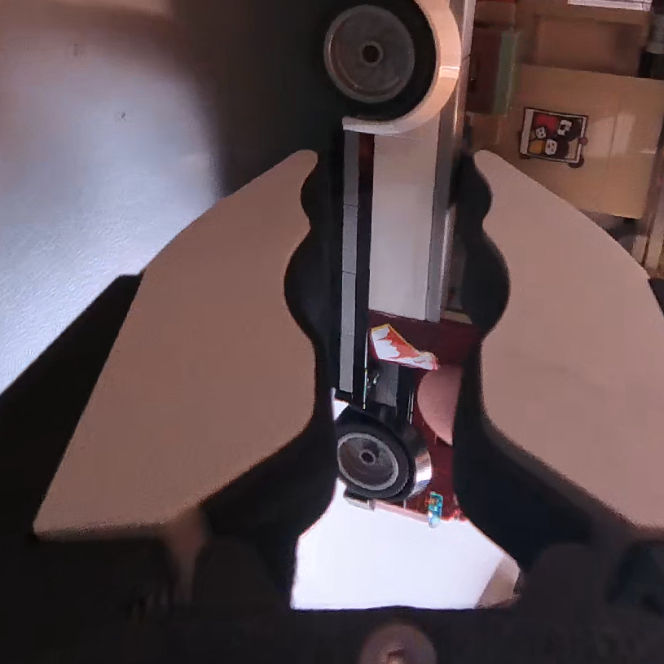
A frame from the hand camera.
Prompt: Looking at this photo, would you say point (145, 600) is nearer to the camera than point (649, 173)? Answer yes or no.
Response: Yes

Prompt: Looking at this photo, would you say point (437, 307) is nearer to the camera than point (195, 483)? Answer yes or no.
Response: No

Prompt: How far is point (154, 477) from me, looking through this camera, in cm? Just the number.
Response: 7.4

